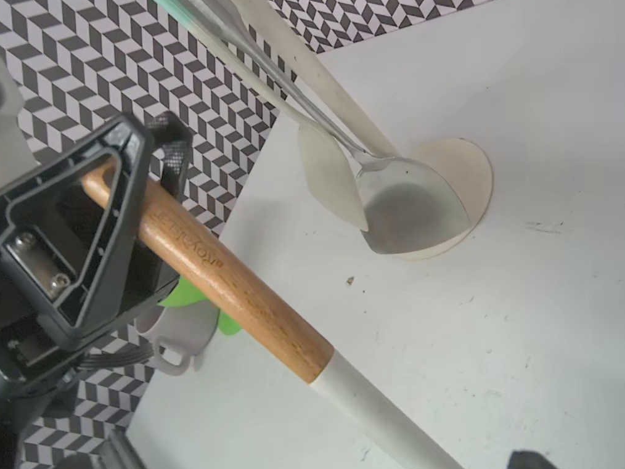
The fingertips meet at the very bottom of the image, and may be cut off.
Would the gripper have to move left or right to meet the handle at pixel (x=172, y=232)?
I'd say left.

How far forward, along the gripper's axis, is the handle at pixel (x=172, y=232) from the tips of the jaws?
Still 7.8 centimeters.

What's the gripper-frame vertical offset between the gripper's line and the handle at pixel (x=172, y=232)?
Moving 1.6 centimeters up aligns it.

